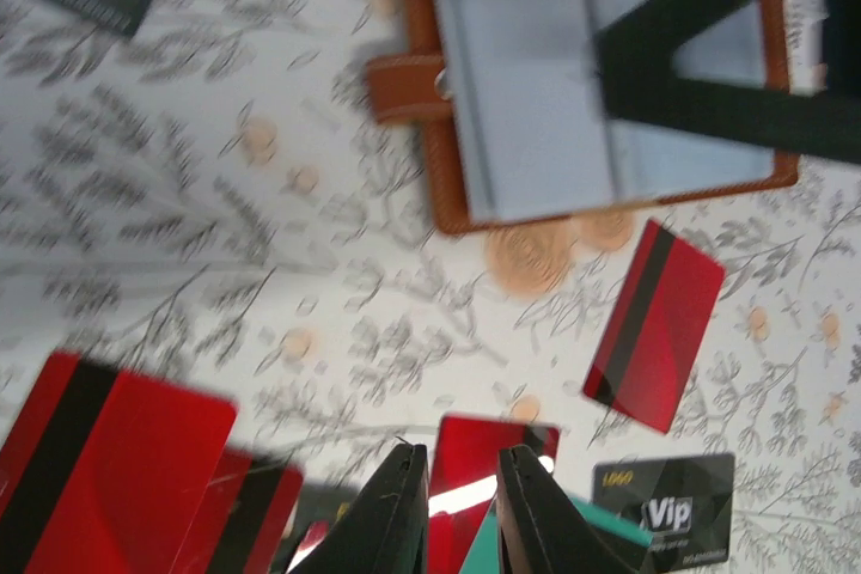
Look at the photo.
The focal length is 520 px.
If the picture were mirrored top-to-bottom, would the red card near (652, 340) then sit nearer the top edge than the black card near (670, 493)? no
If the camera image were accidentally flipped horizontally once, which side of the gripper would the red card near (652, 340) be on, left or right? left
